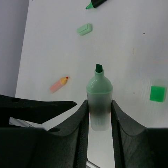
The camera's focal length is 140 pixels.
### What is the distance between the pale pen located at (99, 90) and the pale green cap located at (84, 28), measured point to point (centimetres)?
That's roughly 31.8 centimetres.

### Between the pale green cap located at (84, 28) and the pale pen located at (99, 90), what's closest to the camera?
It looks like the pale pen is nearer.

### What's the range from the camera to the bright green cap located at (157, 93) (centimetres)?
27.7 centimetres.

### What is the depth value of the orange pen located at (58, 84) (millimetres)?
Depth: 438 millimetres.

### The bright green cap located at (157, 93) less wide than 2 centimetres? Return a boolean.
False

